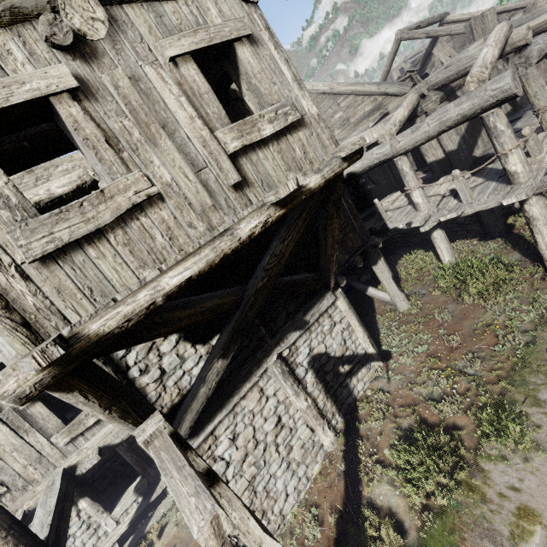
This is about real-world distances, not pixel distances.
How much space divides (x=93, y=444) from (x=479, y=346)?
938 centimetres

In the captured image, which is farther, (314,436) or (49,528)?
(314,436)

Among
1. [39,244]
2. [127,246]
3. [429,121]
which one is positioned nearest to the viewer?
[39,244]

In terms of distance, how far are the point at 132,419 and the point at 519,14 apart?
20.2 m

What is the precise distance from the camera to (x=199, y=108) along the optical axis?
335 centimetres

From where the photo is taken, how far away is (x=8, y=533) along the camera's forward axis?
3852mm

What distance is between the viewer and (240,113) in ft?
17.9

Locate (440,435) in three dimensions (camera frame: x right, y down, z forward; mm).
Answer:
(3193, 3095, 5227)

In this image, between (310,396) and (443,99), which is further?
(443,99)

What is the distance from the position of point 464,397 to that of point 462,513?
84.7 inches

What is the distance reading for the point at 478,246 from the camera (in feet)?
31.3

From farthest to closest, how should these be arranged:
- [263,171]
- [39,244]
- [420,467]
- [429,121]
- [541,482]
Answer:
1. [429,121]
2. [420,467]
3. [541,482]
4. [263,171]
5. [39,244]

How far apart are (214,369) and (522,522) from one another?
492 cm

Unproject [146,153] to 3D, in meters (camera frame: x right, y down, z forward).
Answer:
(-1.38, -1.30, 2.97)

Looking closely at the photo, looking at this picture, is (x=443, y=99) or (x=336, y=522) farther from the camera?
(x=443, y=99)

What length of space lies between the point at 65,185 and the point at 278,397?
22.5ft

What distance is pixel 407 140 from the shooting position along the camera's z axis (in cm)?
769

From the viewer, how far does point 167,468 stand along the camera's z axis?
2188mm

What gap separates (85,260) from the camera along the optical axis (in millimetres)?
2664

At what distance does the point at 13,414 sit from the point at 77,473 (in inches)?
71.9

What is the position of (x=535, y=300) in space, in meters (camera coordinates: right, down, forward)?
(6.32, 0.65, 6.60)

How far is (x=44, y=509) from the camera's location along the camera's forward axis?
5.11 m

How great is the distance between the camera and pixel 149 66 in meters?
3.09
